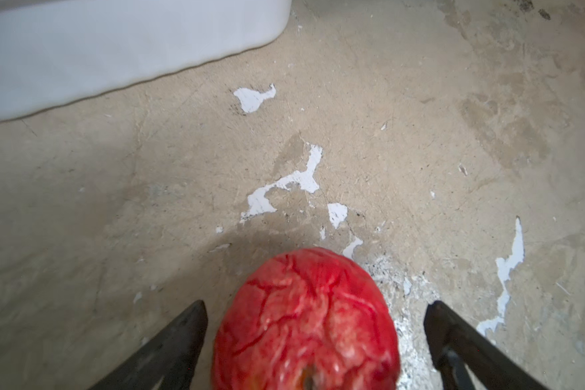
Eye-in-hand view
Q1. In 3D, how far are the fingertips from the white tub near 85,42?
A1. 6.2 in

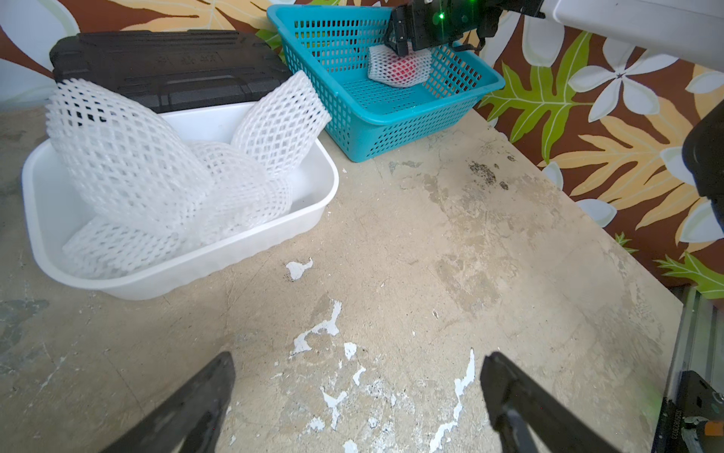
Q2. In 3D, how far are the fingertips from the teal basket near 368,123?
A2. 10.6 in

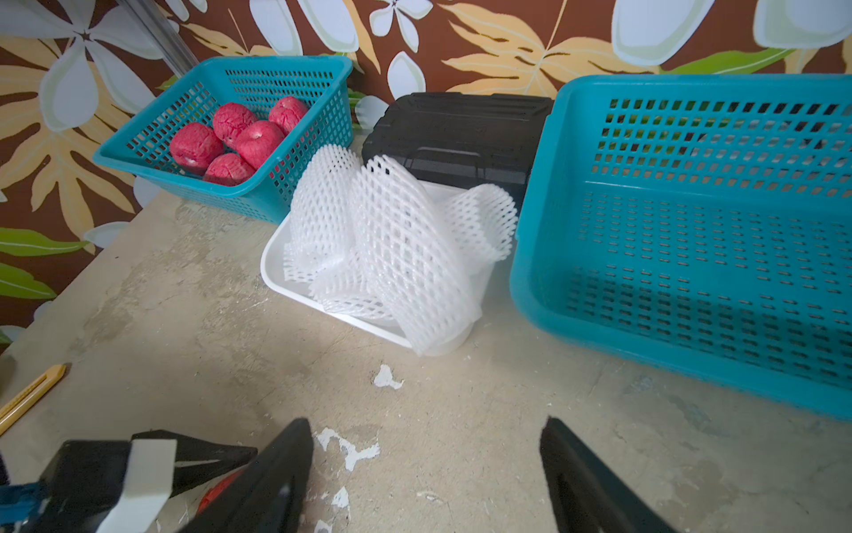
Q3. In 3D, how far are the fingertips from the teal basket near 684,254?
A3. 13.2 in

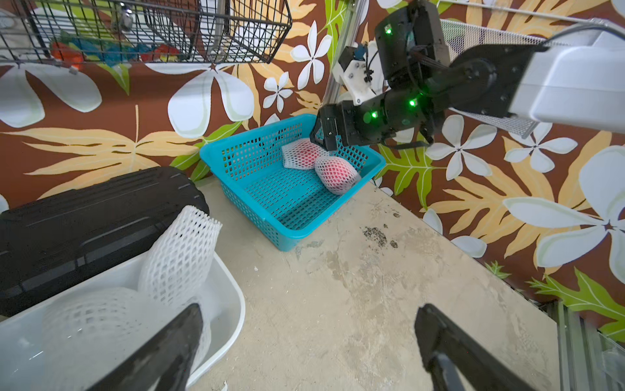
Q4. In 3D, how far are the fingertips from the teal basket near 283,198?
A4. 16.7 in

